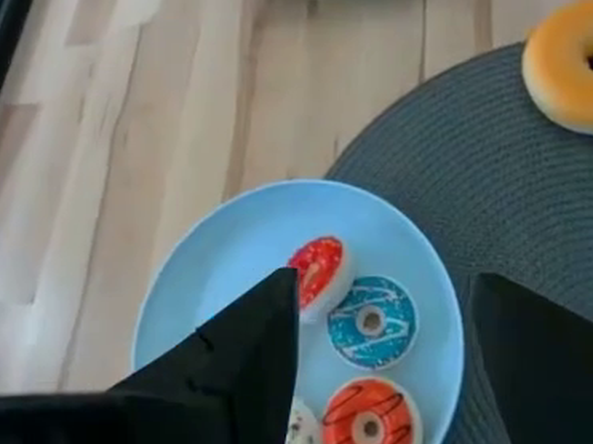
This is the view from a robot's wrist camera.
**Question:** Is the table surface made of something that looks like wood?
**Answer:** Yes, it looks like wood.

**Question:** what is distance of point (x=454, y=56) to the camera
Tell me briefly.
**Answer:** Close to 0.320 m.

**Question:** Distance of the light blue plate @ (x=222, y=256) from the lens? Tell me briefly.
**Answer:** Roughly 0.322 m from the viewpoint.

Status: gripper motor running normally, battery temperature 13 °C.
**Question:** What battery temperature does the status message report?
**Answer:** 13 °C

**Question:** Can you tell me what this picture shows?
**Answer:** A gripper is held over a light blue plate of colorful toy-like donuts, with a dark round placemat and another donut nearby on a wooden surface.

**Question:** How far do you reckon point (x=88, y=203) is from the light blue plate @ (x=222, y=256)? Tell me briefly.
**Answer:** Around 0.126 m.

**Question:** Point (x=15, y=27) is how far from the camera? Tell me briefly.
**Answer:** Maybe 0.470 m.

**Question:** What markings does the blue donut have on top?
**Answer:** It has white streaks and small specks across its blue top.

